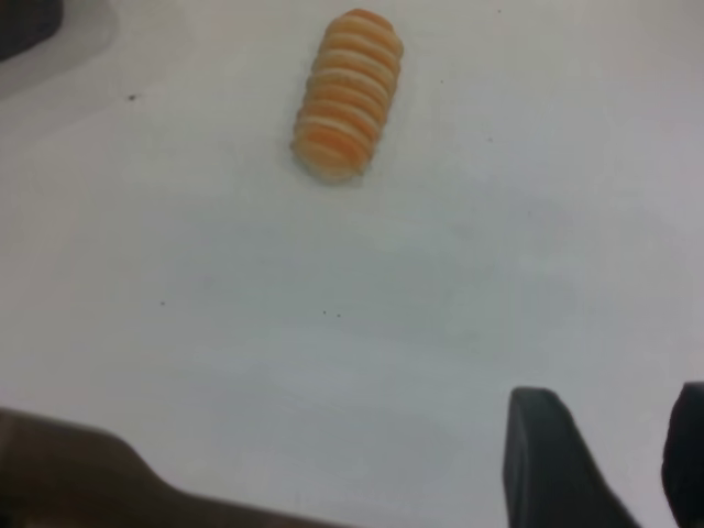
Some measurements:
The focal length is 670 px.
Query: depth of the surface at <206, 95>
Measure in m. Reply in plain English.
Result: The surface at <206, 95> appears at a camera distance of 0.520 metres.
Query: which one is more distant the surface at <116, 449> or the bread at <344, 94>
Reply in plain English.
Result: Comparing the surface at <116, 449> with the bread at <344, 94>, the object at greater depth is the bread at <344, 94>.
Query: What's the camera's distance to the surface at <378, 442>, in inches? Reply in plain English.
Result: Measured from the camera, the surface at <378, 442> is 16.5 inches away.
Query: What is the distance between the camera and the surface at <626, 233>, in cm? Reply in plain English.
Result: The range from the camera to the surface at <626, 233> is 49.8 centimetres.
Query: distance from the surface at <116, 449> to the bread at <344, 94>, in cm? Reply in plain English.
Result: The estimated distance from the bread at <344, 94> to the surface at <116, 449> is 28.2 centimetres.
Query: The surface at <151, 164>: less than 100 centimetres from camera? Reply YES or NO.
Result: YES
